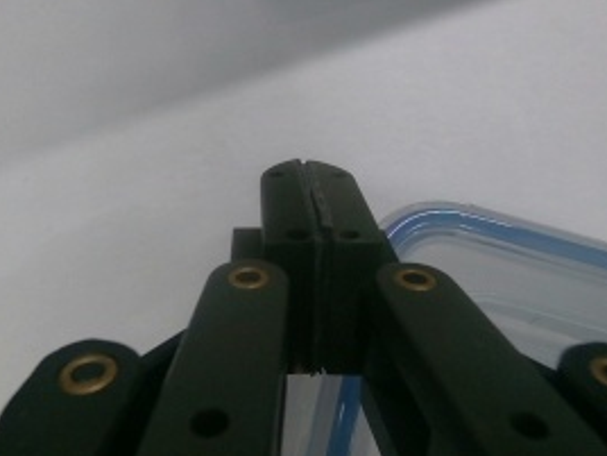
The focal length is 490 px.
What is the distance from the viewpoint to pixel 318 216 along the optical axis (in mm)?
98

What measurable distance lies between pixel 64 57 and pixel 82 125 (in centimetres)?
3.3

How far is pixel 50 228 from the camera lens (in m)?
0.152

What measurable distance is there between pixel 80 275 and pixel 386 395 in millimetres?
107

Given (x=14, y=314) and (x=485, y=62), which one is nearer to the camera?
(x=14, y=314)

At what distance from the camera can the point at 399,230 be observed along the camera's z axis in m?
0.163

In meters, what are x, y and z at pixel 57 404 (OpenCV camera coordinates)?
(-0.028, 0.020, 0.055)

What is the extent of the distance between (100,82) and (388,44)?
11.2 cm

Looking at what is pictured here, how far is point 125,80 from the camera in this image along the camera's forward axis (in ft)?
0.581

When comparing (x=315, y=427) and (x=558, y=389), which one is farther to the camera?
(x=315, y=427)

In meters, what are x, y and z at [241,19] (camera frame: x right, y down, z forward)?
(-0.025, -0.084, 0.194)

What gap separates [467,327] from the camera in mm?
70

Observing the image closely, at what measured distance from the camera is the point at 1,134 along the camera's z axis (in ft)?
0.534

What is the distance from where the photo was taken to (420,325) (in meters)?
0.070

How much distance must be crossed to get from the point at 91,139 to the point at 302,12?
3.88 inches

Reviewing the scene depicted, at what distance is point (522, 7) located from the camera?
21.0 cm

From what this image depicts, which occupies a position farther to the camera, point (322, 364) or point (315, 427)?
point (315, 427)

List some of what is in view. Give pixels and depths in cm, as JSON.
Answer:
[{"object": "container", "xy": [569, 284], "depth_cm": 16.2}]
